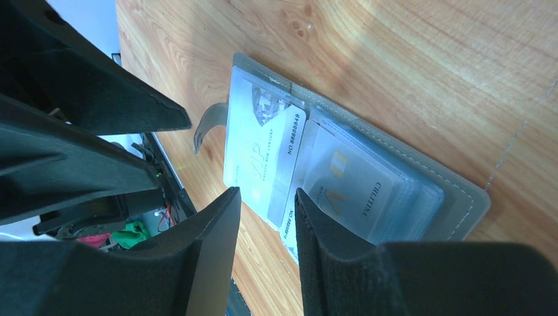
Input: Let me know the depth of the spot at pixel 448,91.
Output: About 96 mm
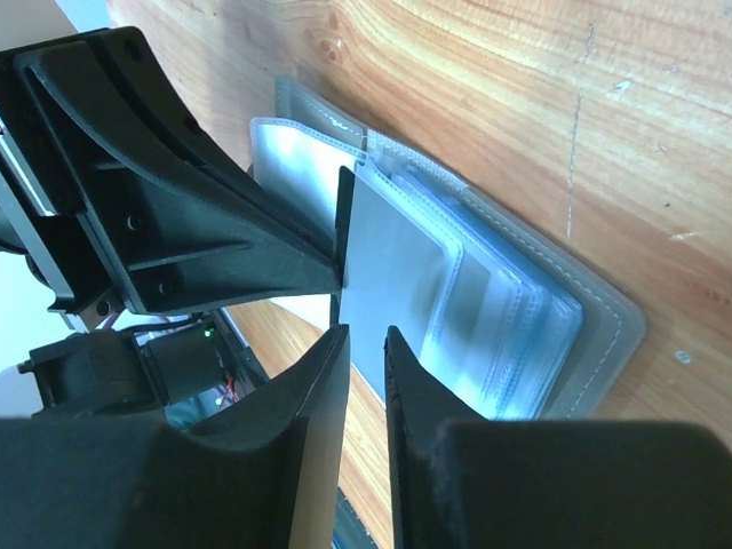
Input: Let me know the depth of the spot at pixel 154,275.
Output: About 197 mm
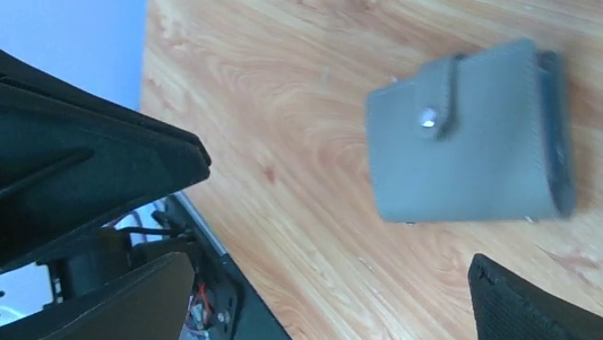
Input: Let me know the depth of the spot at pixel 175,5.
Output: About 561 mm
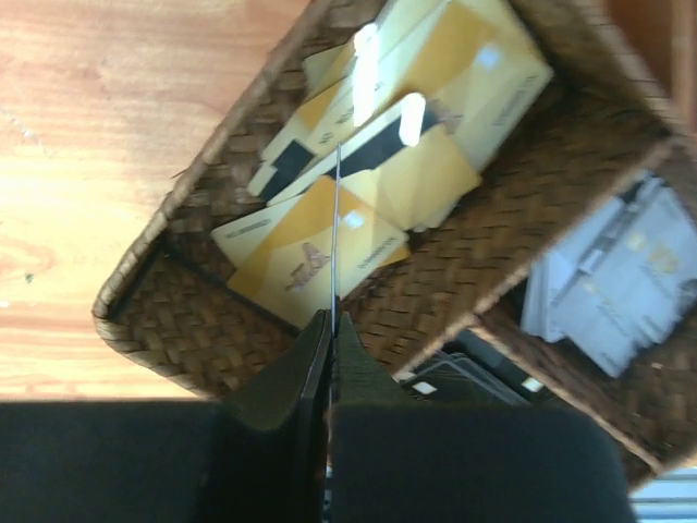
Input: Let me know the depth of the spot at pixel 590,169.
Output: About 168 mm
